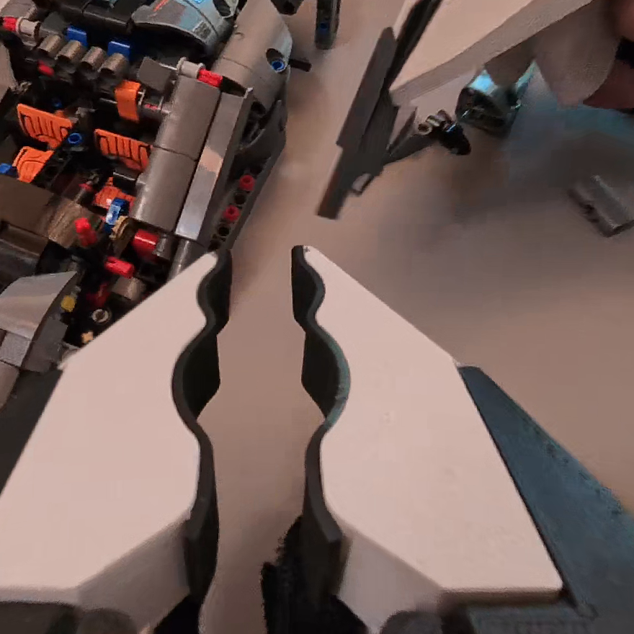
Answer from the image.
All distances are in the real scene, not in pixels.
The spot at pixel [88, 617] lies at a distance from the spot at pixel [267, 189] of about 201 mm.
Judging by eye, the spot at pixel [133, 130] is 219 mm from the camera.
The distance between the lens and the spot at pixel [601, 491] is 78 mm.
